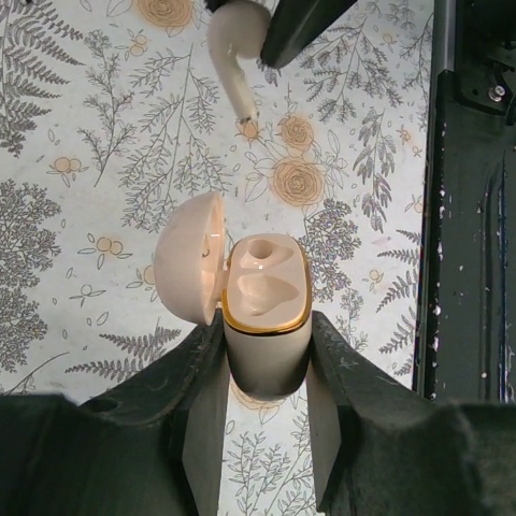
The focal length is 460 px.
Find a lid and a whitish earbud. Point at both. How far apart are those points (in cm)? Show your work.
Lid: at (190, 241), depth ≈ 11.3 cm
Whitish earbud: at (239, 24), depth ≈ 12.1 cm
Gap across the image ≈ 5.9 cm
Depth gap = 12.1 - 11.3 = 0.8 cm
Distance = sqrt(gap across the image^2 + depth gap^2) = sqrt(5.9^2 + 0.8^2) = 6.0 cm
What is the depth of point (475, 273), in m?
0.374
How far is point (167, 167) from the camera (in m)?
0.324
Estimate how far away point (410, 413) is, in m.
0.070
